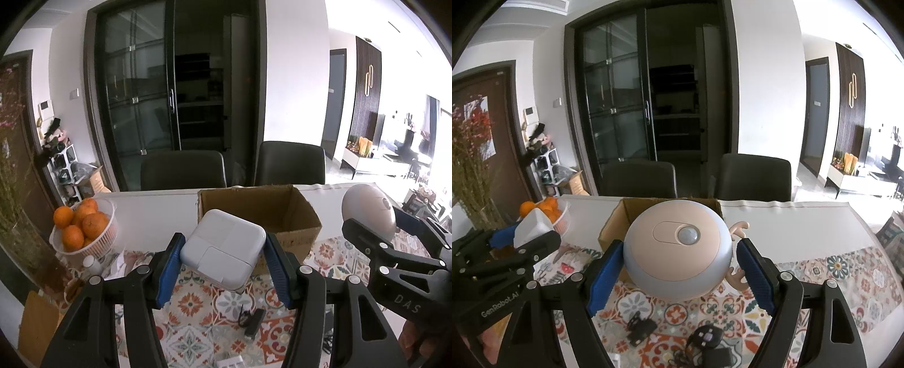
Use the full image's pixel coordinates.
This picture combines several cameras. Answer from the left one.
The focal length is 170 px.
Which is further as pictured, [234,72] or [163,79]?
[234,72]

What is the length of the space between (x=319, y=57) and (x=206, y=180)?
144.8 cm

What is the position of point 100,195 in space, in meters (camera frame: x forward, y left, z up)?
(0.644, 0.559, -0.013)

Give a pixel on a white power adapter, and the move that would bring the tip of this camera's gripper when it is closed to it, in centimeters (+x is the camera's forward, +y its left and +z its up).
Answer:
(223, 251), offset (-3.3, 0.0, 0.1)

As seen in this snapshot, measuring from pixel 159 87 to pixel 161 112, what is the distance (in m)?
0.23

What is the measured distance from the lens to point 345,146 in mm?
2313

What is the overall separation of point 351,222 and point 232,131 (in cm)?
160.4

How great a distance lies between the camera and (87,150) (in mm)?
1312

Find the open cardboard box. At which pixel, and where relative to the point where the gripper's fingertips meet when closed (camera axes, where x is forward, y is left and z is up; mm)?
(263,215), offset (322, -104, -26)

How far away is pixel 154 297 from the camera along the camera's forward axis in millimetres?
63

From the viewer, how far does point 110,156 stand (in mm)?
1482

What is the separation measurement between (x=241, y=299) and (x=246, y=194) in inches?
9.51

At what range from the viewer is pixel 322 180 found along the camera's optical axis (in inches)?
32.79

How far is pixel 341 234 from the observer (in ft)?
1.49

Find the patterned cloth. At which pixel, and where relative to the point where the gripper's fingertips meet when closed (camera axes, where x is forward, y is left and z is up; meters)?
(195,304), offset (0.183, 0.061, -0.205)

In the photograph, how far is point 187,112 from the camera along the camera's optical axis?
1563 millimetres

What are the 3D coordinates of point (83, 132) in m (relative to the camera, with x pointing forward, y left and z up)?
(1.203, 1.364, 0.579)

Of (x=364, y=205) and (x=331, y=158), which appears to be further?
(x=331, y=158)

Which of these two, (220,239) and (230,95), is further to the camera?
(230,95)

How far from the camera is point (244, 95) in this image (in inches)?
55.04
